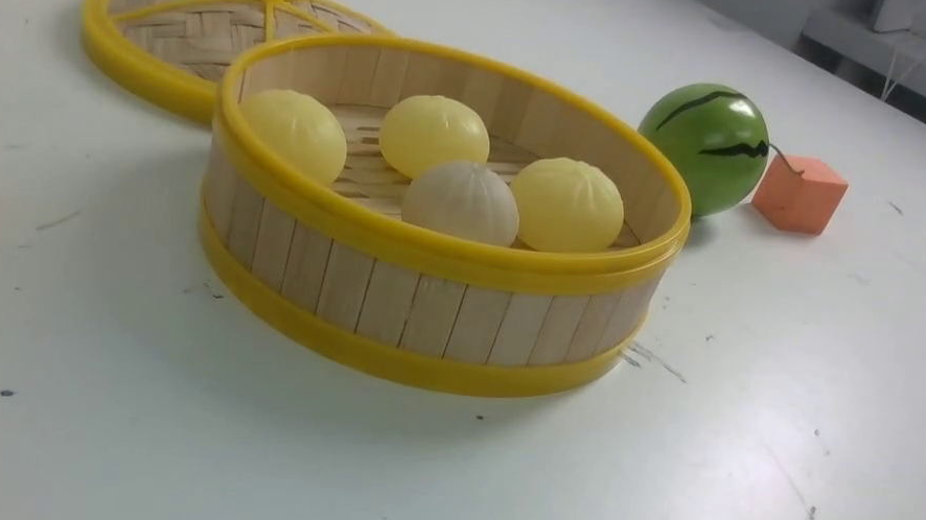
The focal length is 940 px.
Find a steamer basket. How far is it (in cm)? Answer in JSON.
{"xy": [462, 316], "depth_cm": 36.6}
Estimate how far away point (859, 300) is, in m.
0.551
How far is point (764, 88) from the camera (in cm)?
85.2
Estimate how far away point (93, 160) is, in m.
0.466
